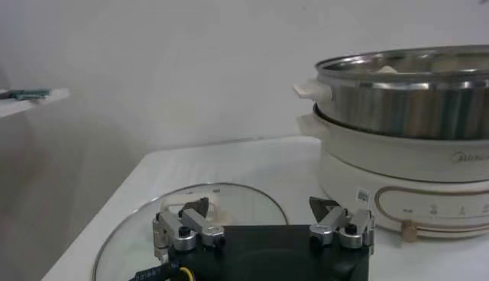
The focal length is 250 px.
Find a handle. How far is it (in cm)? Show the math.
Position in the image: (313, 90)
Edges: (294, 90), (331, 90)
Span in pixels = 331 - 294 = 37 px
Actual span ≈ 5.4 cm
Depth = focal length × actual span / span in pixels = 250 × 5.4 / 37 = 36.5 cm
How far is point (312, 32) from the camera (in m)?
0.617
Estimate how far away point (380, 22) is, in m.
0.613
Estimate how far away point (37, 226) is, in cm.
80.0
